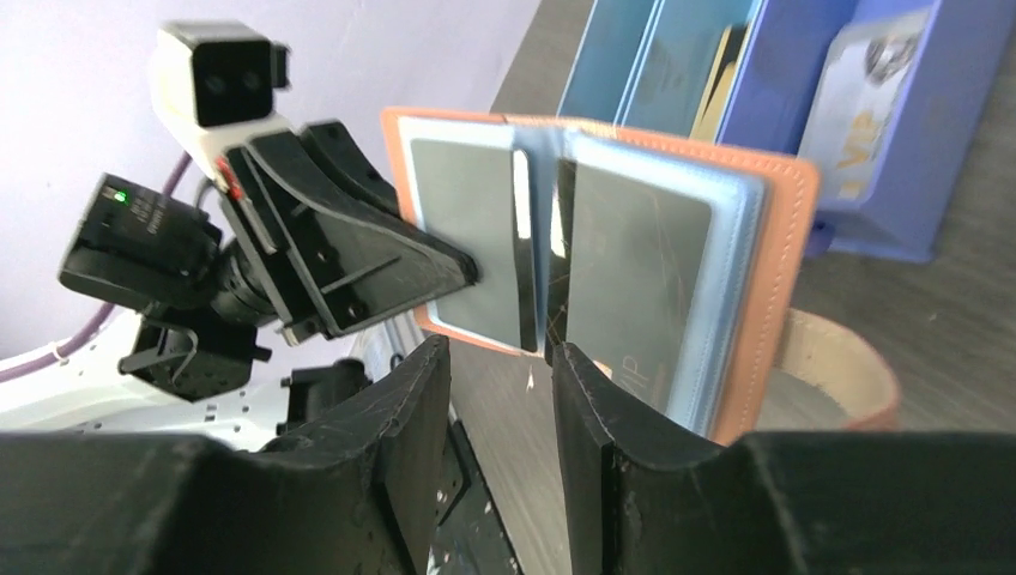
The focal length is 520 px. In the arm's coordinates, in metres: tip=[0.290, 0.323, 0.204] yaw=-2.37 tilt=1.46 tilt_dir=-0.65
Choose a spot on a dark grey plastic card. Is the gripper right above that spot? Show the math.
Dark grey plastic card: pixel (629, 228)
Spot straight below the gripper: (816, 436)
Gap right in the image ≈ 0.033 m (measured in the arm's xy plane; from this camera angle, the point appears left of the landing spot)
Gap up in the image ≈ 0.033 m
Image right, in the arm's axes = (cos(yaw), sin(yaw)) = (cos(-2.37), sin(-2.37)) = (-0.717, -0.697)
Image up, in the arm's axes = (-sin(yaw), cos(yaw)) = (0.697, -0.717)
Move = gap right * image right + gap up * image up = 0.033 * (-0.717, -0.697) + 0.033 * (0.697, -0.717) = (-0.001, -0.047) m
New position = tip + move = (0.290, 0.323) + (-0.001, -0.047) = (0.289, 0.276) m
Distance to move = sqrt((-0.001)^2 + (-0.047)^2) = 0.047 m
Lined up (within 0.02 m)? 0.047 >= 0.02, so no
